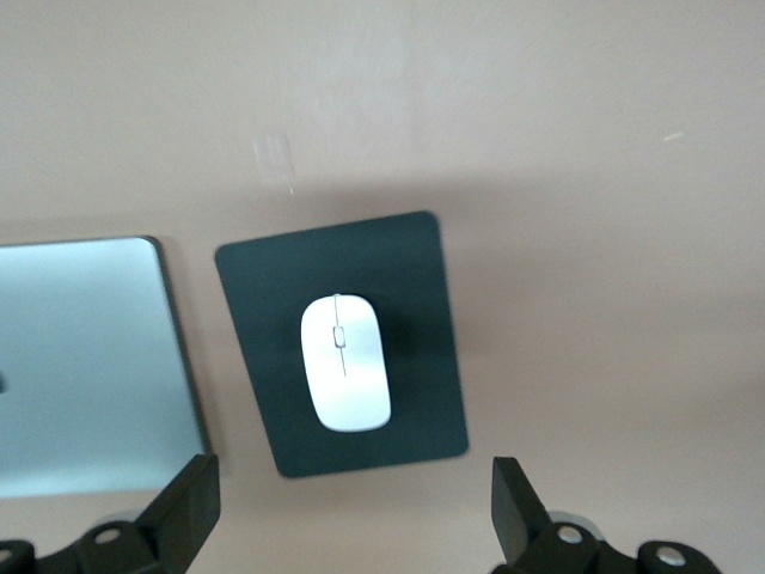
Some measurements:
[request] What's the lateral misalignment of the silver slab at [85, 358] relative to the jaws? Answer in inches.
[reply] left 8.6 in
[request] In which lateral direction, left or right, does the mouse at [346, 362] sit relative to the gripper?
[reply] left
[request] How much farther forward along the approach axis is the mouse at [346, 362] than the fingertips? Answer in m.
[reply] approximately 0.190 m
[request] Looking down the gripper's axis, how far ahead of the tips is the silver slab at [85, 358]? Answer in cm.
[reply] approximately 18.6 cm
